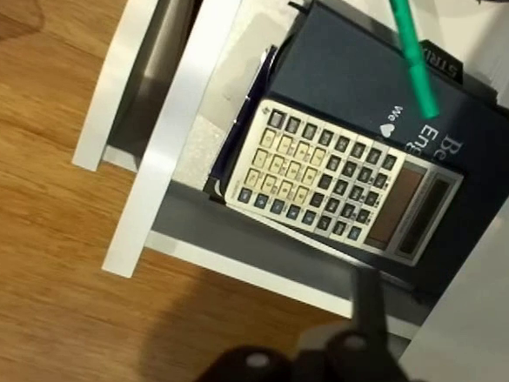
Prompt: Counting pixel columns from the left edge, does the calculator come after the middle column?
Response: yes

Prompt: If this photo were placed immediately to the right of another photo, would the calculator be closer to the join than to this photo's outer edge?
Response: no

